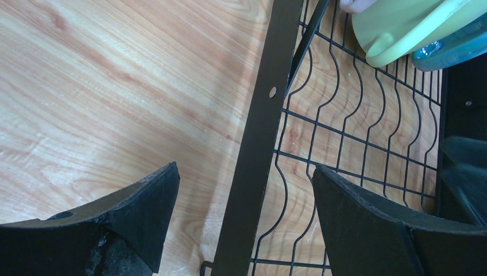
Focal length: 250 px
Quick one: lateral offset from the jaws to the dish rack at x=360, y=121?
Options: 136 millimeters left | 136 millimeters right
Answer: 136 millimeters right
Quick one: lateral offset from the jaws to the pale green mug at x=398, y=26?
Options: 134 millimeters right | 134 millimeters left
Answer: 134 millimeters right
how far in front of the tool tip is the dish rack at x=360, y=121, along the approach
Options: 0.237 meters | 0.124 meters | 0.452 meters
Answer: 0.124 meters
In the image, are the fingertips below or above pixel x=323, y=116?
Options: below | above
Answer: below
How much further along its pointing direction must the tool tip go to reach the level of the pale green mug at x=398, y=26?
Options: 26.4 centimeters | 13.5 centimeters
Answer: 13.5 centimeters
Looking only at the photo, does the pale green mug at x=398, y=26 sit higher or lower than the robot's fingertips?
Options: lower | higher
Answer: higher
